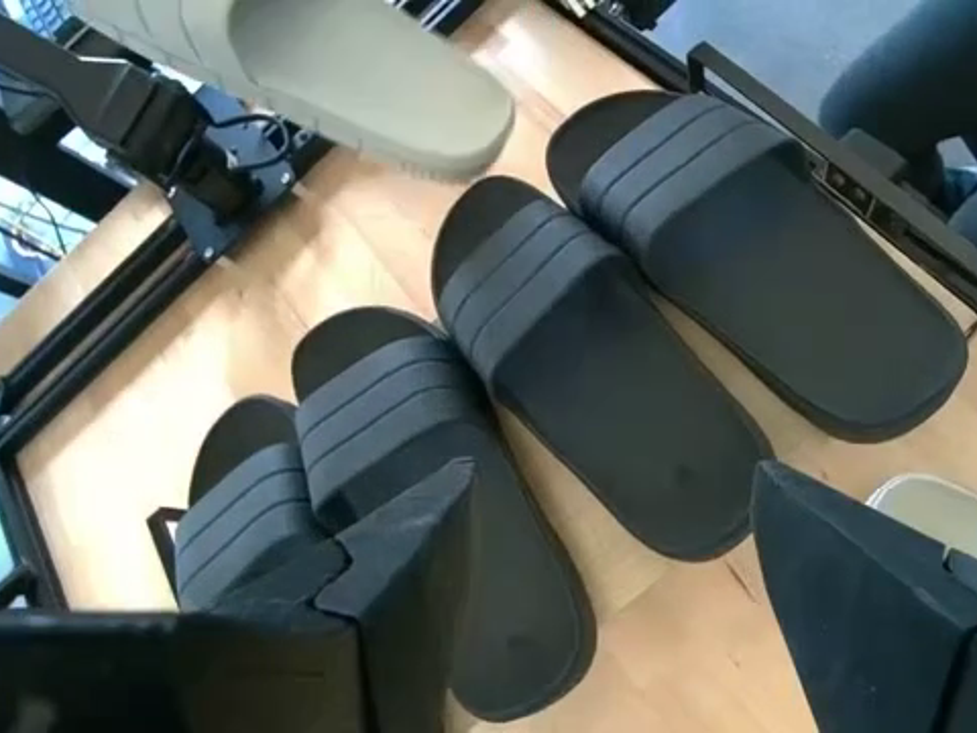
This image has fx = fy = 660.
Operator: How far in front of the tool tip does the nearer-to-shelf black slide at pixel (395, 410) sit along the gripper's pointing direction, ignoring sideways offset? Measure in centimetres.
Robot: 20.4
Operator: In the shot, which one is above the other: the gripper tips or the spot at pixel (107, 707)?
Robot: the gripper tips
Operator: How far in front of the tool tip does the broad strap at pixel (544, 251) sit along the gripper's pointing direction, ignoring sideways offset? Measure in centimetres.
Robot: 22.0
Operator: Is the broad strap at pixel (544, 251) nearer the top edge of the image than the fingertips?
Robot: yes
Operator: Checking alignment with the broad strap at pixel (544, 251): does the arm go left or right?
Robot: left
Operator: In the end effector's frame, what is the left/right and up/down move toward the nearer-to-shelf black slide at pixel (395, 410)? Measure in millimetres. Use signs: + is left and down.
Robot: [91, 74]
